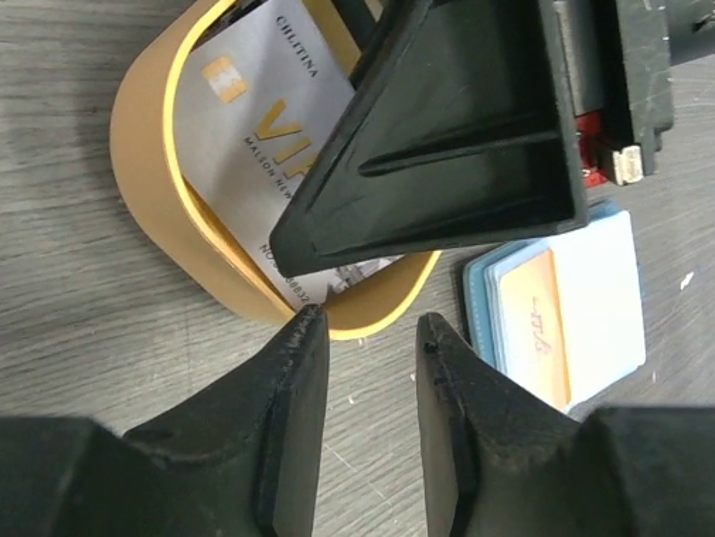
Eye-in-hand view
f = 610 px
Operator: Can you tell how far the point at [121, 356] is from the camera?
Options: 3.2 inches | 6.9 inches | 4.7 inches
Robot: 6.9 inches
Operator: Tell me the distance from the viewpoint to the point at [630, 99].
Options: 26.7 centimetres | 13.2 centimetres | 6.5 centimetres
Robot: 13.2 centimetres
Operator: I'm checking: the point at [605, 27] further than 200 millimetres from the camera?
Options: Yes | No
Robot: No
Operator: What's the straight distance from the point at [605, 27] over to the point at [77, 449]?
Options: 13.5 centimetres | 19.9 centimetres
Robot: 13.5 centimetres
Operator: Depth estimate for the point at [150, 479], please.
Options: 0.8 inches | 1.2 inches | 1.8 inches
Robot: 1.8 inches
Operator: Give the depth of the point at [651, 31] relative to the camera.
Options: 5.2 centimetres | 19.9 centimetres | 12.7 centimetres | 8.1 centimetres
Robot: 12.7 centimetres
